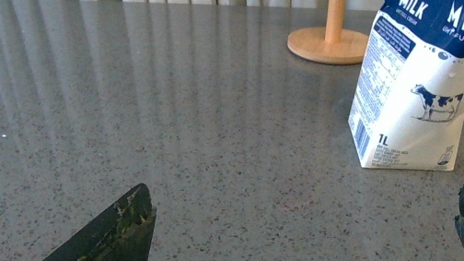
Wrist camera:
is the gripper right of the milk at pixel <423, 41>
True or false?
false

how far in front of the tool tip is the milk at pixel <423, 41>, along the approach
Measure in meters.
0.15 m

